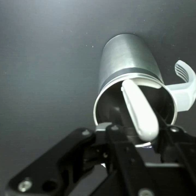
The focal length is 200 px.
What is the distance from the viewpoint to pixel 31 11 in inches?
15.31

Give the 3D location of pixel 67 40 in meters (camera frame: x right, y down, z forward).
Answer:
(-0.063, -0.117, 0.408)

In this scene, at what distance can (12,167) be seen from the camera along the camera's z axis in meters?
0.579

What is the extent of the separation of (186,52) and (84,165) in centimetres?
36.0

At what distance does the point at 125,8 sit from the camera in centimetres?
37.4

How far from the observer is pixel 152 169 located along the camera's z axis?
0.306ft

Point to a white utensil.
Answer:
(139,111)

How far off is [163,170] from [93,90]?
36.3 centimetres

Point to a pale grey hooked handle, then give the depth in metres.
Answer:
[186,90], 0.206 metres

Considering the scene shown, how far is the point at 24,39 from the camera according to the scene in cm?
41.4

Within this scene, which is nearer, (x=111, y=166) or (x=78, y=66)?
(x=111, y=166)

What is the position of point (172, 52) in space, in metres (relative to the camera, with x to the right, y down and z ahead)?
(0.148, -0.091, 0.401)

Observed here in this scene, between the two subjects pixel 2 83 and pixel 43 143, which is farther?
pixel 43 143

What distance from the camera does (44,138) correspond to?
1.718 feet

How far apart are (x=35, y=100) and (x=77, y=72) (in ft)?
0.421

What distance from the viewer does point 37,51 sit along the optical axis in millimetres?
422

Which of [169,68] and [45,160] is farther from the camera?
[169,68]

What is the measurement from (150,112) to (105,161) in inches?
2.11

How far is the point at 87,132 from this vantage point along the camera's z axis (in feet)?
0.399
